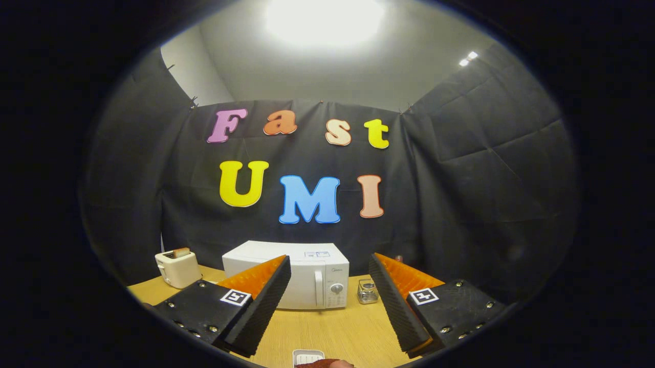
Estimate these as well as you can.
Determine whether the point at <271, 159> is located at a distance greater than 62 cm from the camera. Yes.
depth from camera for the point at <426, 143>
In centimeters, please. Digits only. 84.6
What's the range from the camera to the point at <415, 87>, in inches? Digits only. 59.2
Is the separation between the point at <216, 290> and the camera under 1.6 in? No.
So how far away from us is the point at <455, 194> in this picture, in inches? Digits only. 24.5
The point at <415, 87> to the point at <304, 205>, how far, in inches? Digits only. 81.1
